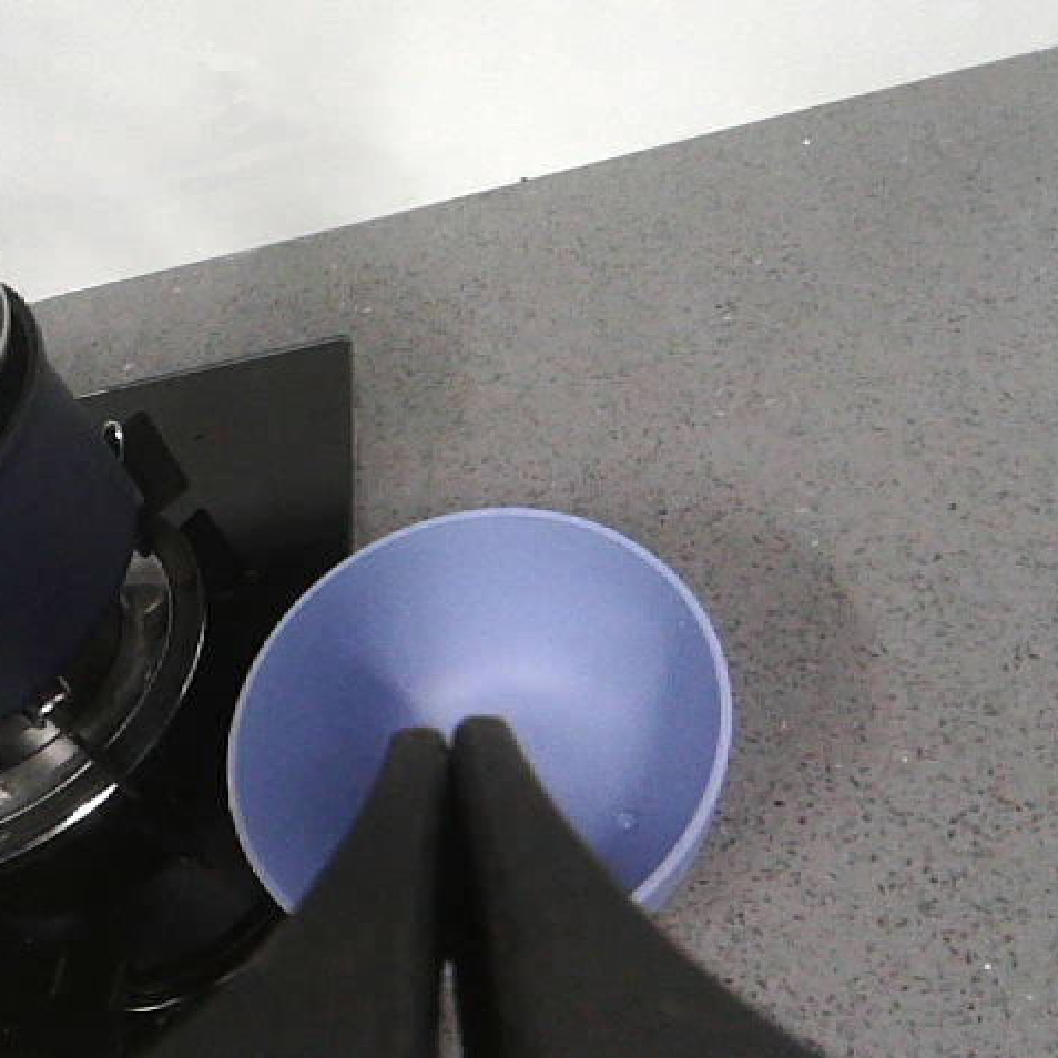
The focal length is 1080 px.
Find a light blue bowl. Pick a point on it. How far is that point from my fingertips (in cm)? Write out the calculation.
Where the fingertips would meet: pixel (460, 803), depth ≈ 11.7 cm
Light blue bowl: pixel (537, 619), depth ≈ 39.6 cm
Ahead = object depth - fingertip depth = 39.6 - 11.7 = 27.9 cm
Right of the fingertips ≈ 3.0 cm
Down from the fingertips ≈ 0.9 cm
Total distance = sqrt(ahead^2 + right^2 + down^2) = sqrt(27.9^2 + 3.0^2 + 0.9^2) = 28.1 cm
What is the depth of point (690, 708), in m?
0.325
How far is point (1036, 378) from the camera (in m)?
0.440
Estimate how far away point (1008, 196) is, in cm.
51.2
